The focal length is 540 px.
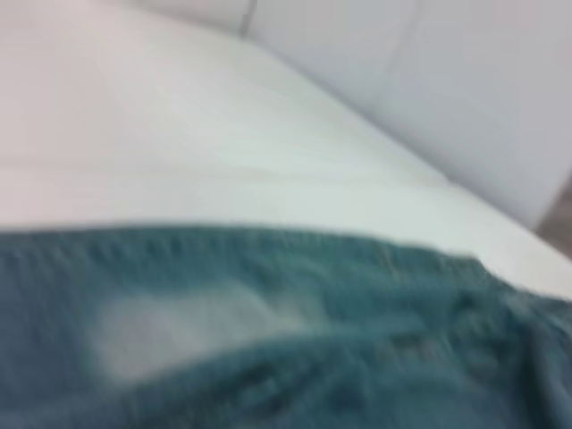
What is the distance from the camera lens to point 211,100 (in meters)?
0.754

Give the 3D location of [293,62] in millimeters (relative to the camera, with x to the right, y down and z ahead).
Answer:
(30, -344, 1205)

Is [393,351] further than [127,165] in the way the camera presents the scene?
No

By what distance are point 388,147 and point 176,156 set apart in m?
0.496

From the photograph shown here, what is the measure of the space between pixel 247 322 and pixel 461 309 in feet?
0.675

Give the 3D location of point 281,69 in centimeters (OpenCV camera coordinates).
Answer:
(0.4, -31.1, 114.1)

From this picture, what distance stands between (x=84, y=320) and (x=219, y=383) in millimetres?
88

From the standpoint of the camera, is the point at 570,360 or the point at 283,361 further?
the point at 570,360

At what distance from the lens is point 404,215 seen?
67.8 centimetres

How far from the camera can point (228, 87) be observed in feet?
2.786

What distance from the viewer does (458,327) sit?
17.61 inches

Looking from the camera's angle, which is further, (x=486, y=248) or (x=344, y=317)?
(x=486, y=248)

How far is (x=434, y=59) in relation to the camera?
39.06 inches

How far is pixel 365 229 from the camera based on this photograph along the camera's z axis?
1.930ft

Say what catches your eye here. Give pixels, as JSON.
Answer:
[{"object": "shorts", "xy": [267, 340]}]

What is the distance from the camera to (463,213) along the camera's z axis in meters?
0.793

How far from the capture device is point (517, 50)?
0.892m

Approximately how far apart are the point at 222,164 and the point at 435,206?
13.46 inches
